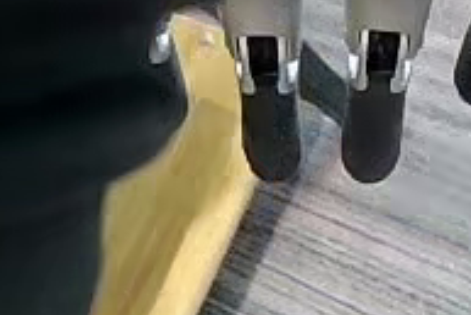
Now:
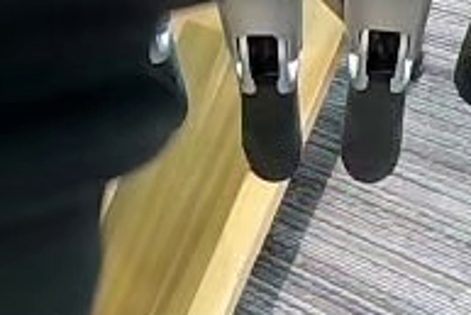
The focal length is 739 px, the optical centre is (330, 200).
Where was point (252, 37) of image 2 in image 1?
on the gripper
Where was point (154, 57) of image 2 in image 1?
on the gripper
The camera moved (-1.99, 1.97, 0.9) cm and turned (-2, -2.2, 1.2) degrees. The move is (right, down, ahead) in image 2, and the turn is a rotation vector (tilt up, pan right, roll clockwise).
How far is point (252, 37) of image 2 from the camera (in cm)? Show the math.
Same point in image 1: it moves with the camera, so can't triangulate
Depth by eye ≈ 14.4 cm
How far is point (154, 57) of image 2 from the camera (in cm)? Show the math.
Same point in image 1: it moves with the camera, so can't triangulate
Depth by eye ≈ 5.5 cm
